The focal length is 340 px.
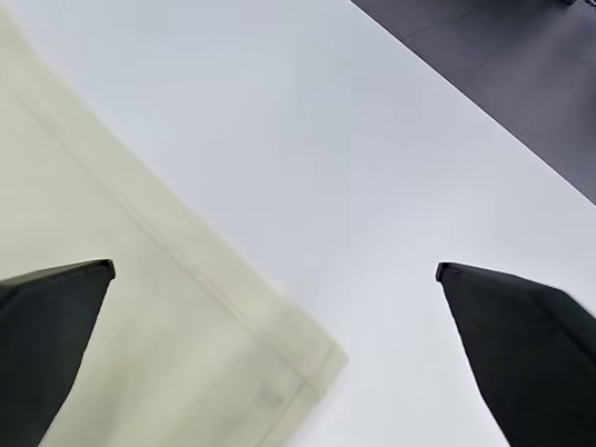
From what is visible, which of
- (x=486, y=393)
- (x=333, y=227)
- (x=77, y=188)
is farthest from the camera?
(x=333, y=227)

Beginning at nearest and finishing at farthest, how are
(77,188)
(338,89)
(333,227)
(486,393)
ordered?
(486,393) < (77,188) < (333,227) < (338,89)

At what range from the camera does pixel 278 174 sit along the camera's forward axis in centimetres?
20.9

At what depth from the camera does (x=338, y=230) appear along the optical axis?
20.2 cm

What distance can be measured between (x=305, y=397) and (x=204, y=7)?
288 mm

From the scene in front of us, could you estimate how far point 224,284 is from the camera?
155mm

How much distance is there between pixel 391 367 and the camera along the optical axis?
0.546ft

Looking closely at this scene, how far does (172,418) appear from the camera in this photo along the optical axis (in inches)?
4.56

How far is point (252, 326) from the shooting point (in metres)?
0.149

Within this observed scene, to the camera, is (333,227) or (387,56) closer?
(333,227)

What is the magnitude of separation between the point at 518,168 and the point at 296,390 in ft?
0.934

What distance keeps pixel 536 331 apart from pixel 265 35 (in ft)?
0.938

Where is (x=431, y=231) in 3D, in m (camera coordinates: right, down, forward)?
(0.089, 0.006, 0.231)

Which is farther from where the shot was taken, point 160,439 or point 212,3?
point 212,3

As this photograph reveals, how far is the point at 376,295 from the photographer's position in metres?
0.187

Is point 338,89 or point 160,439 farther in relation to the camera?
point 338,89

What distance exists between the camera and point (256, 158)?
209mm

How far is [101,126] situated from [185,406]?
147 millimetres

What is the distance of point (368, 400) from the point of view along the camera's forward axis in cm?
15.3

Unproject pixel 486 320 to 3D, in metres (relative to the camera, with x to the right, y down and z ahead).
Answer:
(0.044, 0.023, 0.080)

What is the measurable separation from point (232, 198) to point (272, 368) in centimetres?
9.2

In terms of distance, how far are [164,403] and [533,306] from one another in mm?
118

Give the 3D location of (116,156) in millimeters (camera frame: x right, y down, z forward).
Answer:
(-93, -34, 171)
